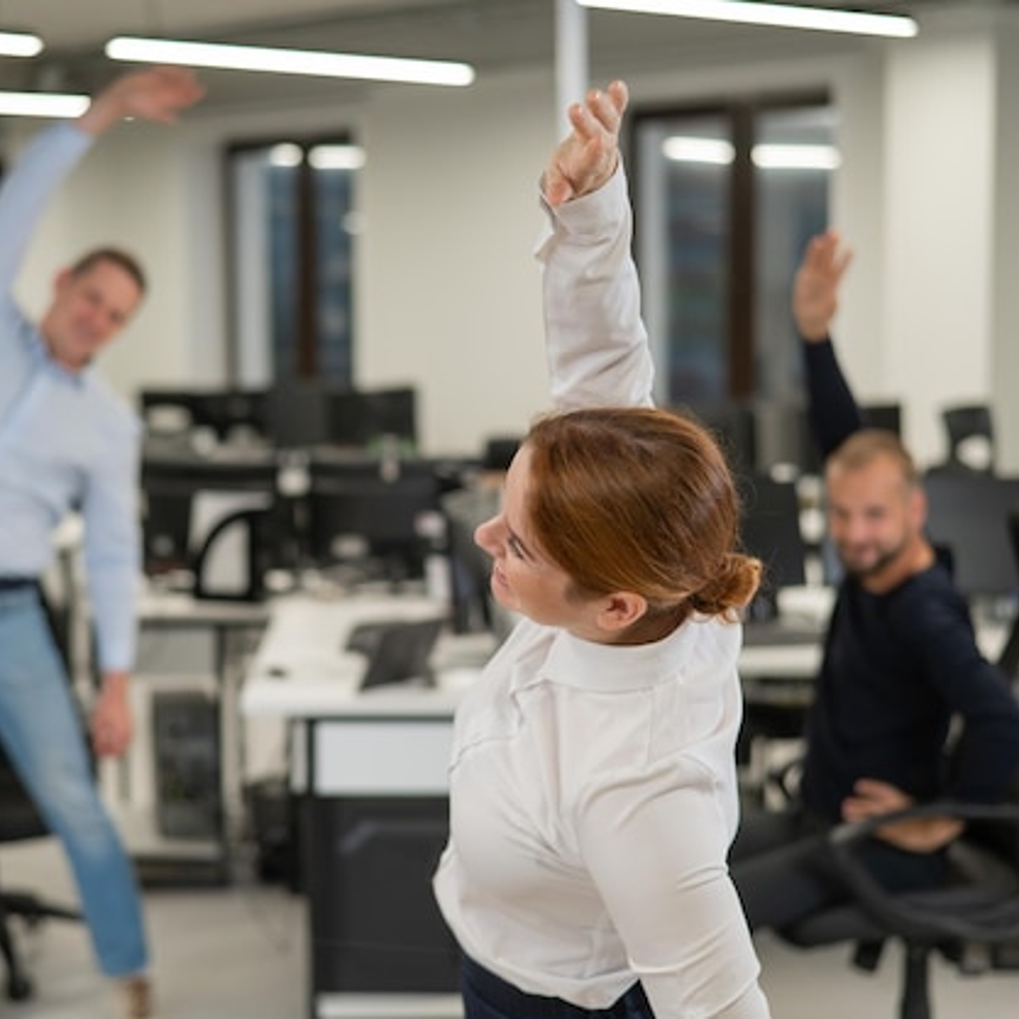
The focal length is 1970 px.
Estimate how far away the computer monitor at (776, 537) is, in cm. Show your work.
Endpoints: (759, 473), (774, 618)
True size ≈ 36.3 cm
Apparent size = √((774 - 759)² + (618 - 473)²) = 146 px
Depth = focal length × true size / apparent size = 1970 × 36.3 / 146 = 489.8 cm
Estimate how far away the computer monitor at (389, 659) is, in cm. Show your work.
Endpoints: (345, 644), (436, 644)
True size ≈ 18.9 cm
Apparent size = 436 - 345 = 91 px
Depth = focal length × true size / apparent size = 1970 × 18.9 / 91 = 409.2 cm
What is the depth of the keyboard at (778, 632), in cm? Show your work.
Endpoints: (743, 634), (823, 630)
True size ≈ 18.9 cm
Apparent size = √((823 - 743)² + (634 - 630)²) = 80 px
Depth = focal length × true size / apparent size = 1970 × 18.9 / 80 = 465.4 cm
